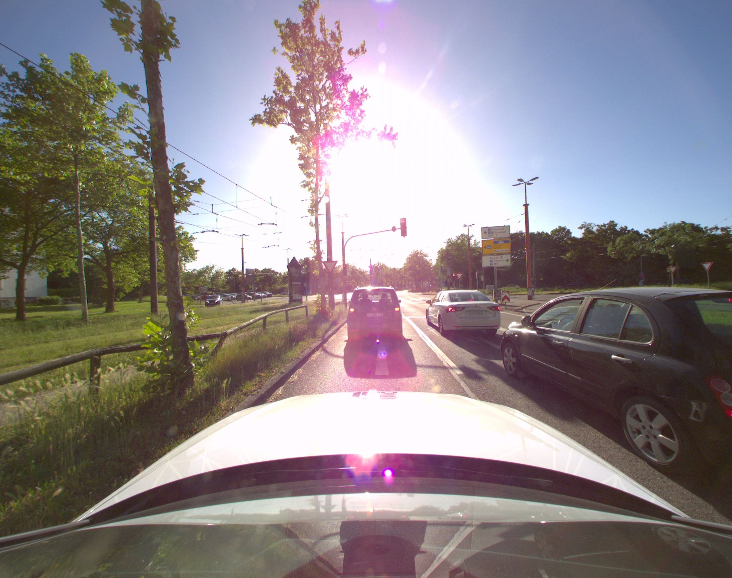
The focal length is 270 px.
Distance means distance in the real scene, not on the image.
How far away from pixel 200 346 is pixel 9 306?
142 ft

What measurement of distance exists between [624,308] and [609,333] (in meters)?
0.34

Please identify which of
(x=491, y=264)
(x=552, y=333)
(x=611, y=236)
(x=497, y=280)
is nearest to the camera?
(x=552, y=333)

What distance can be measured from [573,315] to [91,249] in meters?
39.6

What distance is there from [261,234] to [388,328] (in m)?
18.5

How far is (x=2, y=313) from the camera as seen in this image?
1006 inches

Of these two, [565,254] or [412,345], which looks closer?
[412,345]

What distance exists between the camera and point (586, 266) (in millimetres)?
61437

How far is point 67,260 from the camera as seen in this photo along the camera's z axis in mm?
29063

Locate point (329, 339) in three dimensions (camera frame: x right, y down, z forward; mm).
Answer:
(-1259, 1586, 8390)

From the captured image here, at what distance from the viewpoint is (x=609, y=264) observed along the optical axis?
5958 cm

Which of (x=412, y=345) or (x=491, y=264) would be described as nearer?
(x=412, y=345)

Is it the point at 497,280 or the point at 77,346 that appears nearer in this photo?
the point at 77,346

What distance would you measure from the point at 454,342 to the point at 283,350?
15.1 ft

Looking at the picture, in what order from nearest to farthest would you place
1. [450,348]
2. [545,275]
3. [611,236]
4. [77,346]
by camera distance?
[450,348] → [77,346] → [611,236] → [545,275]

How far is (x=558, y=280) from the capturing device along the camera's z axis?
62521 mm

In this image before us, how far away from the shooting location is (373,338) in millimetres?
8539

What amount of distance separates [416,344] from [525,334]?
349cm

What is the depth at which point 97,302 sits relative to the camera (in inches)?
1409

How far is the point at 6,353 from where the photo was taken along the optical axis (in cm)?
731

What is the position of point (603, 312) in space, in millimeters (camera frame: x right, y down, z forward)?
(2698, 288, 3185)

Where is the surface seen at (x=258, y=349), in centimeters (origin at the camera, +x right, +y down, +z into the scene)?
(-239, 130, 581)

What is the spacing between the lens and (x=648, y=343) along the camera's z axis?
7.86ft
